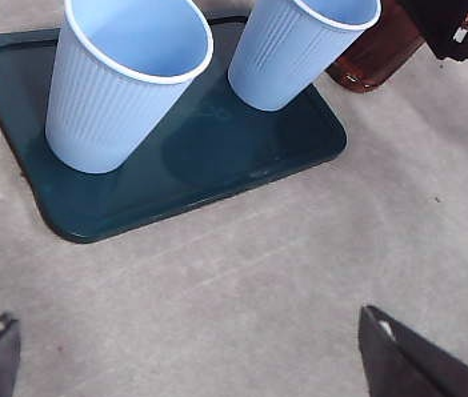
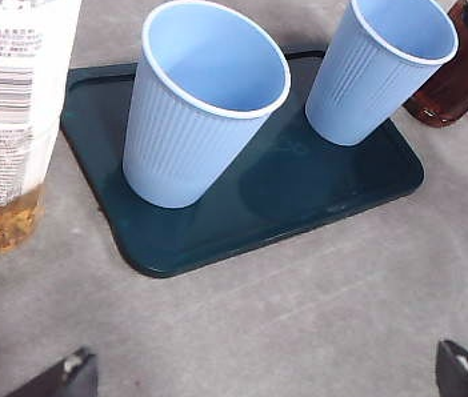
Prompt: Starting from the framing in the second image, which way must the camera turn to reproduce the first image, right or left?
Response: right

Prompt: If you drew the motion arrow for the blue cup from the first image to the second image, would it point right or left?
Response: right

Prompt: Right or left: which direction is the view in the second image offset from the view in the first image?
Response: left

